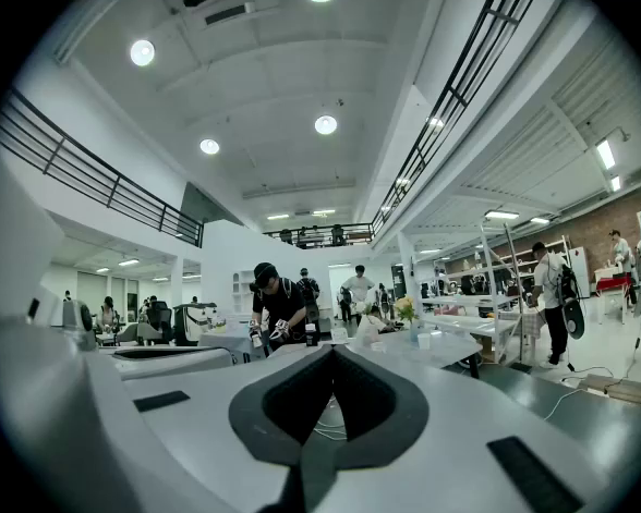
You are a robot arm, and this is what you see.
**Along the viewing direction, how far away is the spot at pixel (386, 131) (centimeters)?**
342.9cm

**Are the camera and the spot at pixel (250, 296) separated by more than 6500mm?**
No

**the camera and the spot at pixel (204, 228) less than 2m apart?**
No

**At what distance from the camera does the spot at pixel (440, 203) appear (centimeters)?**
239.6cm

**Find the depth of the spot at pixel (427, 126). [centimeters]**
208.2cm

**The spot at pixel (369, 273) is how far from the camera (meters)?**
5.758m

